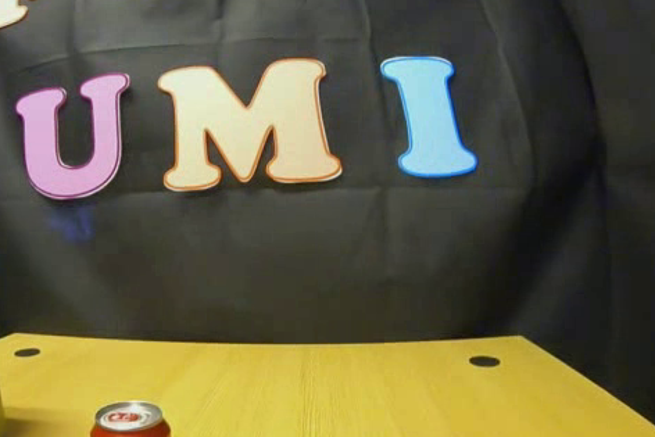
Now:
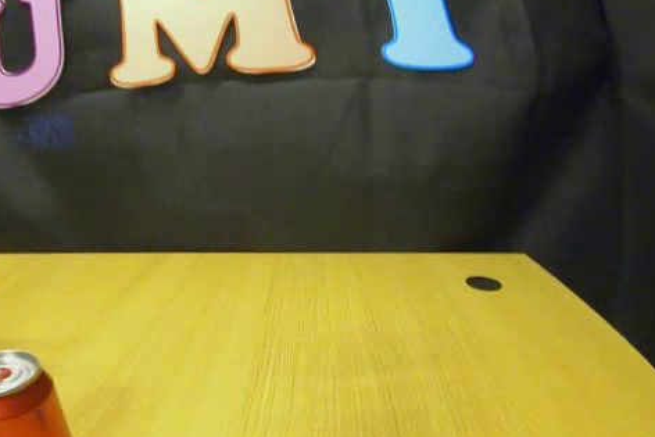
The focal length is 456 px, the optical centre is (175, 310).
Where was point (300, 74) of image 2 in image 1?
[328, 183]
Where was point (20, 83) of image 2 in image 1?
[77, 177]
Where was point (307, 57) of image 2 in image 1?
[334, 168]
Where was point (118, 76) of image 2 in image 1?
[170, 180]
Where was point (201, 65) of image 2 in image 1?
[244, 174]
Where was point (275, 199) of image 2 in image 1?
[303, 295]
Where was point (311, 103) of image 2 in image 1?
[337, 211]
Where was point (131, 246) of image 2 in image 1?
[170, 334]
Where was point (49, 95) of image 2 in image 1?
[104, 191]
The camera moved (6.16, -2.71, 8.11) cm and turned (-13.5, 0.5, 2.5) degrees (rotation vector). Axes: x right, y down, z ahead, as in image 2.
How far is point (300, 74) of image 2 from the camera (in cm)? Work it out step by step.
In image 1: (328, 183)
Lens distortion: too large to triangulate
Depth ≈ 61.4 cm
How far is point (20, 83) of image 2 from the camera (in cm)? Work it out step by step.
In image 1: (77, 177)
Lens distortion: too large to triangulate
Depth ≈ 74.8 cm
